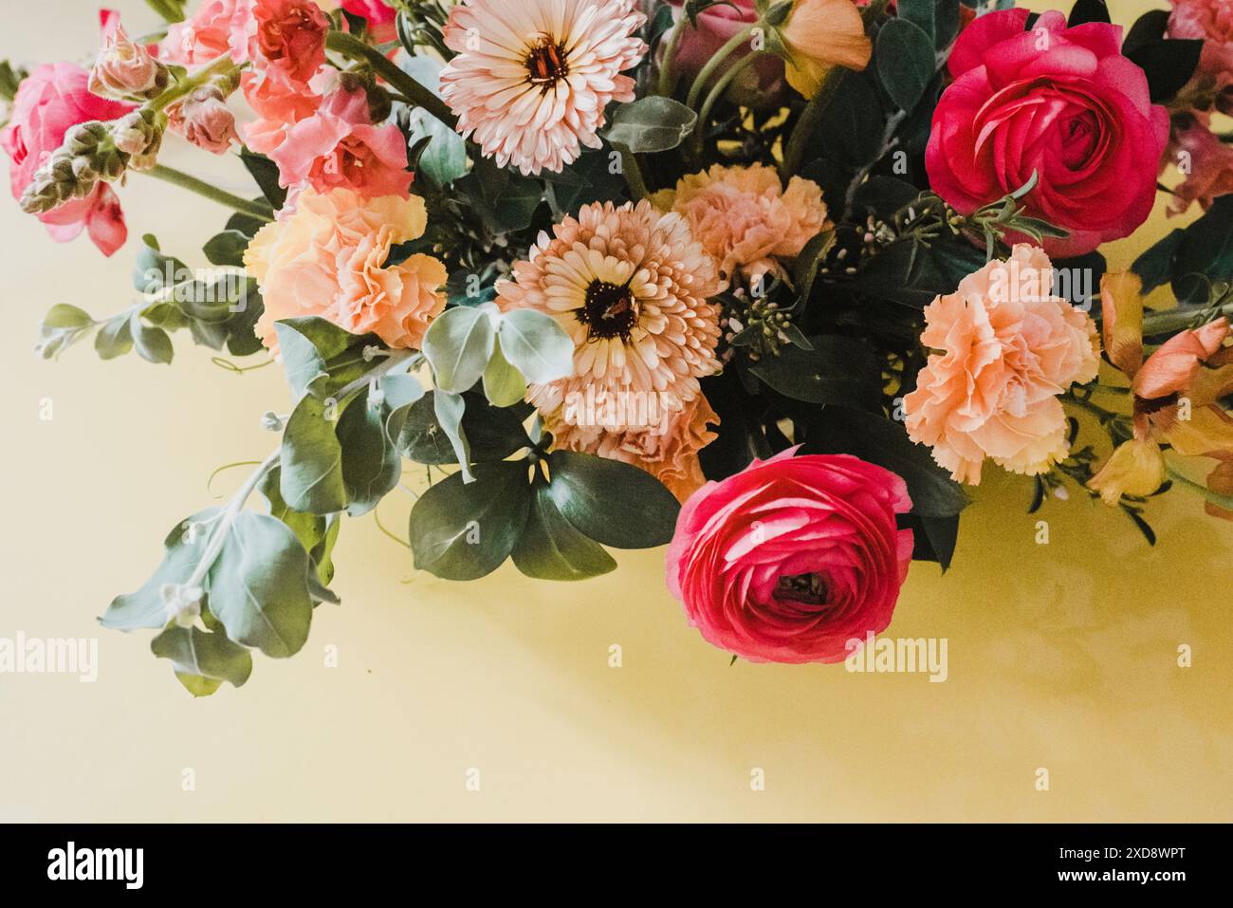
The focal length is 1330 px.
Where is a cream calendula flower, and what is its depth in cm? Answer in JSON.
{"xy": [623, 303], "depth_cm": 36.6}
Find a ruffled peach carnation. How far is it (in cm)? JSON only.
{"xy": [1000, 368], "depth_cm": 34.3}
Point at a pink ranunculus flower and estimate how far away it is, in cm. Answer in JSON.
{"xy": [793, 557], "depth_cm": 36.0}
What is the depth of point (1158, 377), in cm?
36.1
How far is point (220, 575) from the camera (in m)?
0.359
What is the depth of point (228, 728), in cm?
49.7
